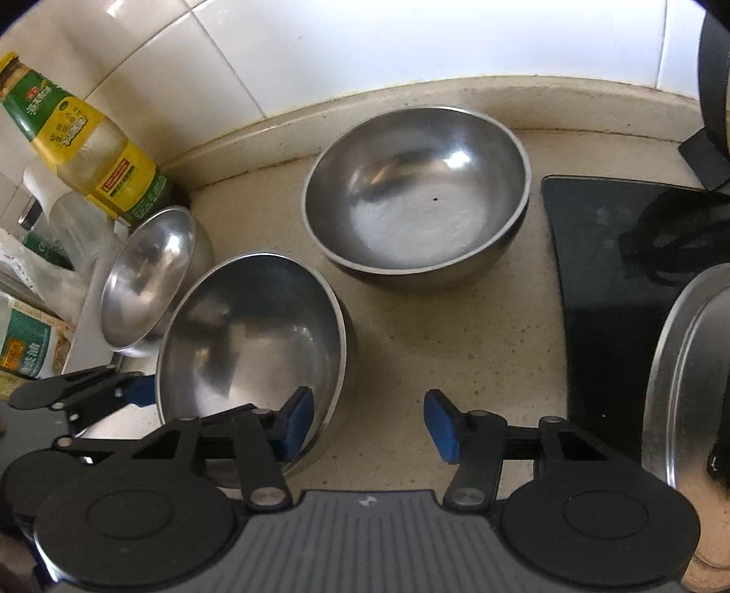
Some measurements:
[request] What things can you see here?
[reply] I can see metal bowls, bottles, a black stove surface, a metal lid or pan, a tiled wall and black robot grippers.
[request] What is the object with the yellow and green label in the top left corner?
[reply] It's a bottle with a yellow cap.
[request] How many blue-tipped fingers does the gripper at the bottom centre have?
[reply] Two fingers
[request] Give the depth of the back bowl seen at <418, 195> relative to the camera.
[reply] 181 millimeters
